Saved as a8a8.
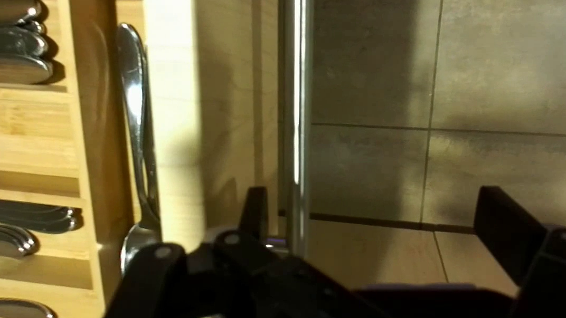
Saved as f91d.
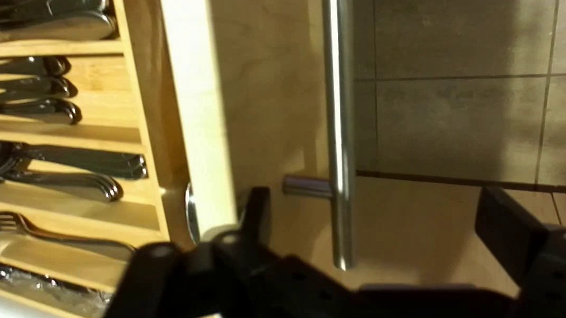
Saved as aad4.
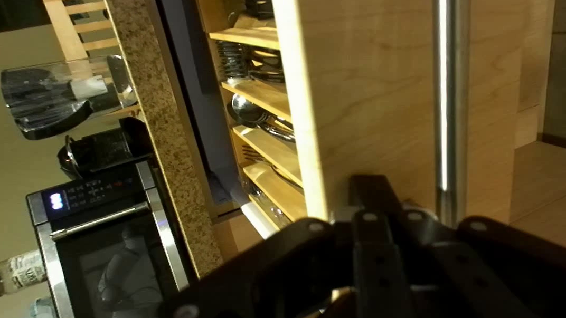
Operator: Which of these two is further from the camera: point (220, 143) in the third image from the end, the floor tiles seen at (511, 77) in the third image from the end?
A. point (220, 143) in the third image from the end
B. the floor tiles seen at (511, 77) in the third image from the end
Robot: B
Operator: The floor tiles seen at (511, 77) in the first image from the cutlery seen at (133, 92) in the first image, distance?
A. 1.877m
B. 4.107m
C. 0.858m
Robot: C
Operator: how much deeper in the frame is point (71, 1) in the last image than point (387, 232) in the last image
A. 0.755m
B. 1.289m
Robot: B
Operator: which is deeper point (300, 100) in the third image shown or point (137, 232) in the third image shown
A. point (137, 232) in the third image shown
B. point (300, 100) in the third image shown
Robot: A
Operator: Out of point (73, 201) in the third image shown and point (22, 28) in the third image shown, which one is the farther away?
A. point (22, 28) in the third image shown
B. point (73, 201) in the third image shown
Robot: A
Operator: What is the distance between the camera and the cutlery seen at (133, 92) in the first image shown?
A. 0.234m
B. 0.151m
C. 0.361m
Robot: A
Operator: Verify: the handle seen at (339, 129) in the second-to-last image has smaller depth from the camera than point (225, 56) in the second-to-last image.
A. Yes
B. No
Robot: B
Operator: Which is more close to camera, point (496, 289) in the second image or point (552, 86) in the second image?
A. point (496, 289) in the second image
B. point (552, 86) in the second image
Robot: A
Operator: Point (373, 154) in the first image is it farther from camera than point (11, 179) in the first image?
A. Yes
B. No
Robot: A
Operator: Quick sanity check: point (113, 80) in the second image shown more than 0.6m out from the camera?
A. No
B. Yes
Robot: A
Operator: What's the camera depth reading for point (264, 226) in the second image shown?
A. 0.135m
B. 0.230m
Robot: A
